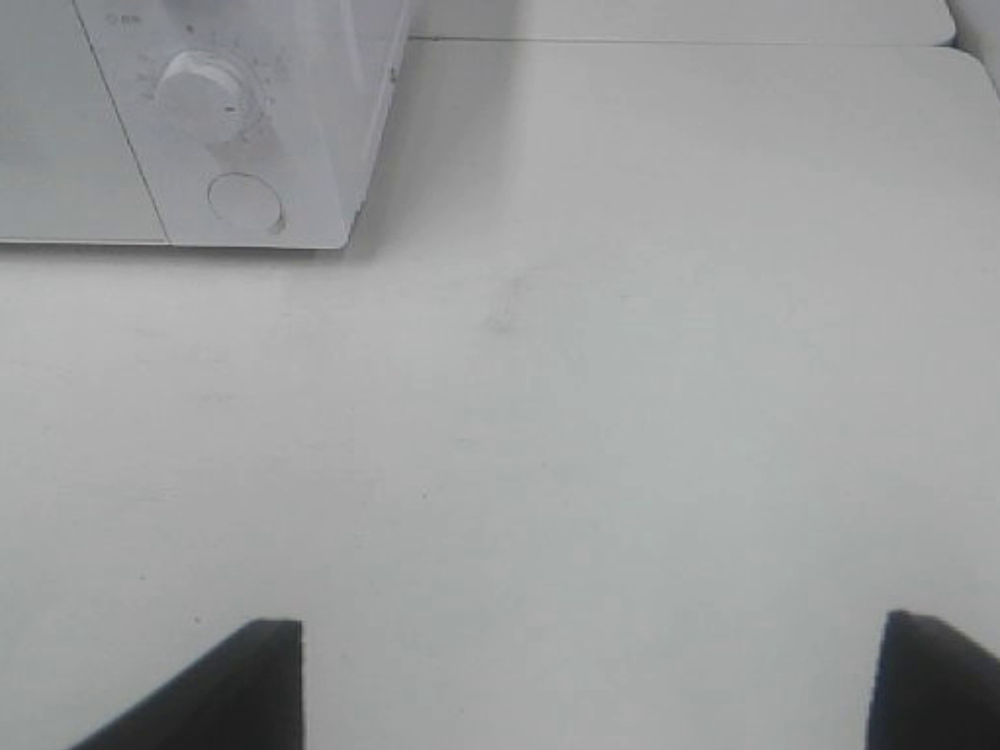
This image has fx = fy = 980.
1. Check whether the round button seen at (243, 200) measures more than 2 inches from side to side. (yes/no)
No
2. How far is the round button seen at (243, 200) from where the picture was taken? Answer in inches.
19.3 inches
